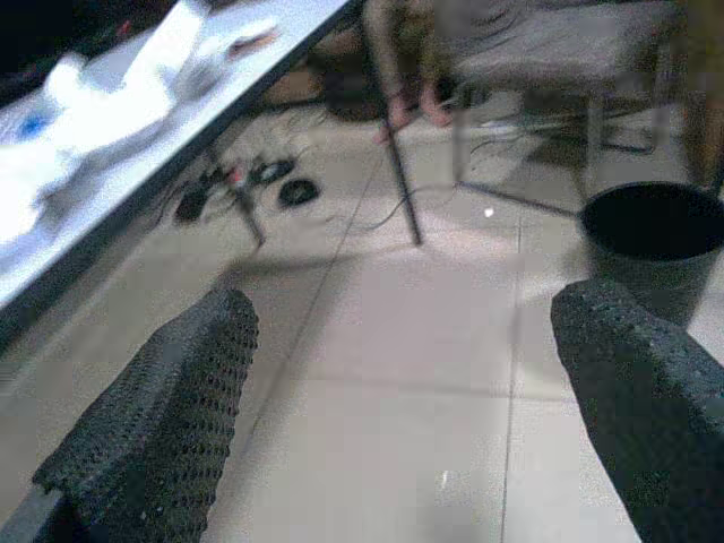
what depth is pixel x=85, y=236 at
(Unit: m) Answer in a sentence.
Pixel x=85, y=236 lies at roughly 0.45 m from the camera.

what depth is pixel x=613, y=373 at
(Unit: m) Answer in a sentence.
Pixel x=613, y=373 lies at roughly 0.08 m from the camera.

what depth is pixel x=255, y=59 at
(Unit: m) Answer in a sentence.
Pixel x=255, y=59 lies at roughly 0.75 m from the camera.

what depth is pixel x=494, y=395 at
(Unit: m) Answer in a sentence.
Pixel x=494, y=395 lies at roughly 0.96 m from the camera.

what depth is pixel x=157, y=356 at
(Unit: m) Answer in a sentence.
Pixel x=157, y=356 lies at roughly 0.07 m from the camera.

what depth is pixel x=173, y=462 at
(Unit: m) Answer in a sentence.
Pixel x=173, y=462 lies at roughly 0.06 m from the camera.

